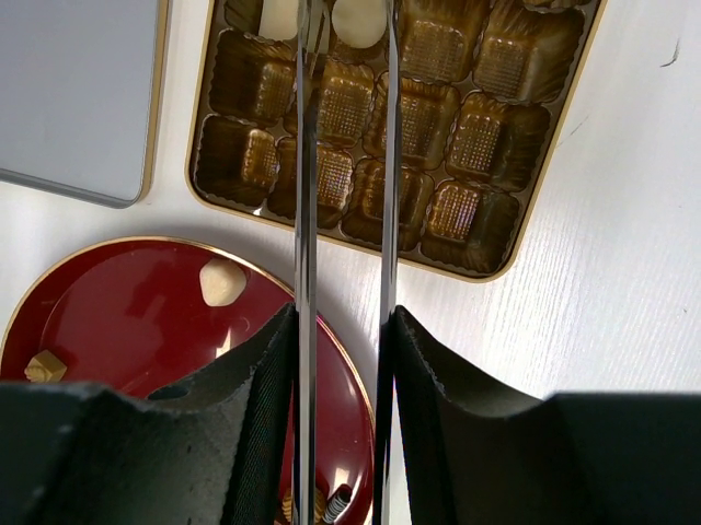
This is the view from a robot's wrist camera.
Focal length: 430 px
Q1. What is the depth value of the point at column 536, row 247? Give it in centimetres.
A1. 26cm

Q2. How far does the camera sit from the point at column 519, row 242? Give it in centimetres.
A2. 21cm

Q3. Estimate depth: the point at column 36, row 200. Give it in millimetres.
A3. 316mm

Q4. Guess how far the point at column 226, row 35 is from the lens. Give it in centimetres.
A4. 22cm

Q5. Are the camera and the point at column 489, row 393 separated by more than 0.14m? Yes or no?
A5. No

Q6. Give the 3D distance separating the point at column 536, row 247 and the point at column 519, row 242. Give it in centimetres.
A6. 6cm

